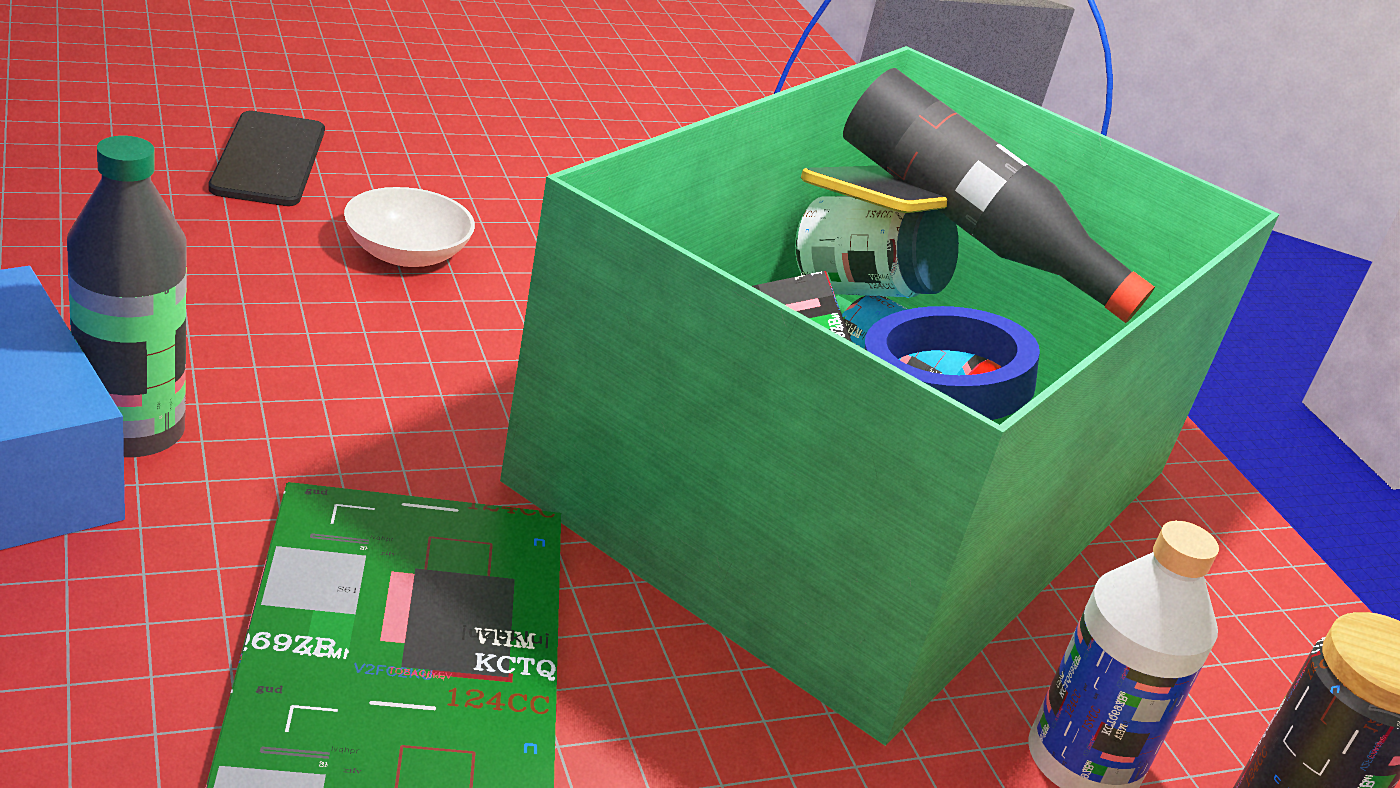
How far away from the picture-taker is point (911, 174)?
3.405 ft

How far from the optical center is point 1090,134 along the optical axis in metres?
1.081

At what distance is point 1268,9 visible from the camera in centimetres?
358.8

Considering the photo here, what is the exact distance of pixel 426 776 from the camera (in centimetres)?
76.6

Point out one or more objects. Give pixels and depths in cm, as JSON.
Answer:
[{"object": "phone", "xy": [267, 159], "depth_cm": 125.6}, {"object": "bowl", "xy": [408, 225], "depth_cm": 121.6}]

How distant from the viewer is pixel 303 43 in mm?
1476

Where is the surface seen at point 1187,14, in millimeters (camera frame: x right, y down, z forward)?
(1162, -905, 3651)

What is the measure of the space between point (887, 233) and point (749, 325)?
0.279 meters

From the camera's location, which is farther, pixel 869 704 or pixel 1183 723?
pixel 1183 723

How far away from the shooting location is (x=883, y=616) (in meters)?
0.824

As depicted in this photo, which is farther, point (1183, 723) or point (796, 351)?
point (1183, 723)

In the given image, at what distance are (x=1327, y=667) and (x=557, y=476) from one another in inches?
17.72

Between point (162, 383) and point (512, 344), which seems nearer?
point (162, 383)

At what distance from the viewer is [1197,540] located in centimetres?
79.1

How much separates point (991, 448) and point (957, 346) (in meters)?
0.203

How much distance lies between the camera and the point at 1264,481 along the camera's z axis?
286.3 cm

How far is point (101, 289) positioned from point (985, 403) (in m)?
0.503

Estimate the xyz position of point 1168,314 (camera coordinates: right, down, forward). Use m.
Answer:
(0.276, -0.047, 0.901)
